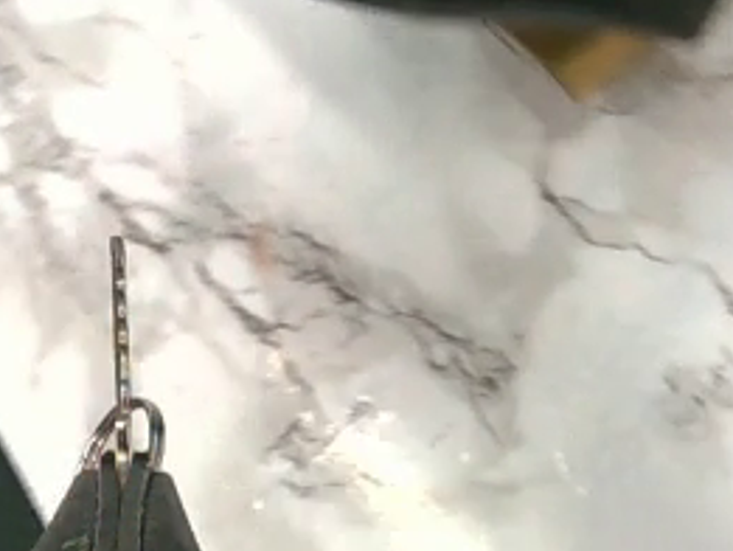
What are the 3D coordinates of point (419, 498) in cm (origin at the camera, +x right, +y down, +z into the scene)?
(1.1, 4.8, 23.7)

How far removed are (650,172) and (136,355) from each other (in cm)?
12.9

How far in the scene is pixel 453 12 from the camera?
6.79 inches

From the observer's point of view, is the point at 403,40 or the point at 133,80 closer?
the point at 403,40

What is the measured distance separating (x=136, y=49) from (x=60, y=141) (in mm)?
34

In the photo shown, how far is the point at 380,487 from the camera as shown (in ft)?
0.794

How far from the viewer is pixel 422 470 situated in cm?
23.9

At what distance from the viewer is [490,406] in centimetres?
23.7

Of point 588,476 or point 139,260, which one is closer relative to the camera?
point 588,476

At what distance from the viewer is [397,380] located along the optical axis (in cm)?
24.7

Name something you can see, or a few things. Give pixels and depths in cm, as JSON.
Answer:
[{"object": "large padlock", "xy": [577, 54], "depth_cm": 22.8}, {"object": "thin key", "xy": [119, 330], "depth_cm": 27.6}]

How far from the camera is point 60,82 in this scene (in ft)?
1.032

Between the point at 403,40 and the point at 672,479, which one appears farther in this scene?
the point at 403,40

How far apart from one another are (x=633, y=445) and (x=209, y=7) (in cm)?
15.8

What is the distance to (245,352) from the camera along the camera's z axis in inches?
10.43

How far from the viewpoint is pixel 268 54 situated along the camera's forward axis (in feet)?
0.934

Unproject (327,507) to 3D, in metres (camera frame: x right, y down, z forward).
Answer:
(-0.009, 0.052, 0.246)

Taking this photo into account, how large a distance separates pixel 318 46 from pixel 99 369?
0.325 ft
